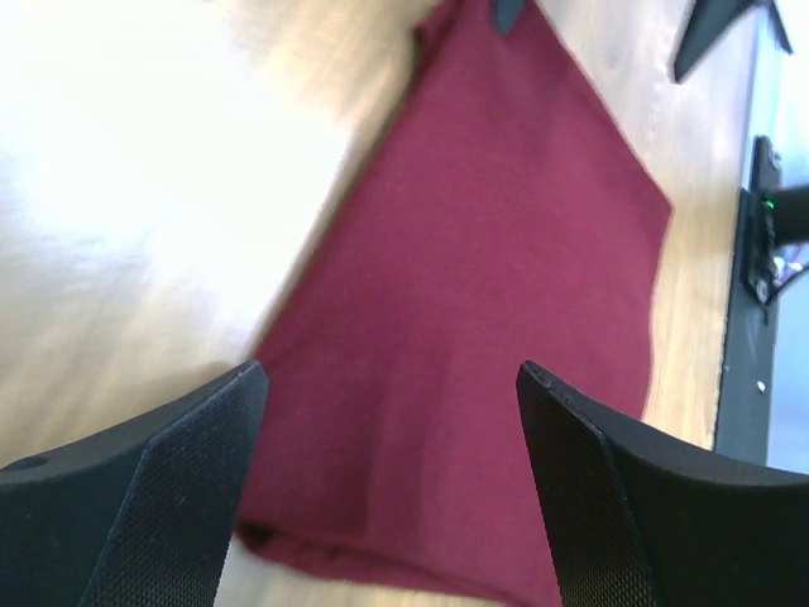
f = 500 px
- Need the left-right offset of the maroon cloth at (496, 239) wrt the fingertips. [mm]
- 48 mm right
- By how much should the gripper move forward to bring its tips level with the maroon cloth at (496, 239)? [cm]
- around 9.5 cm
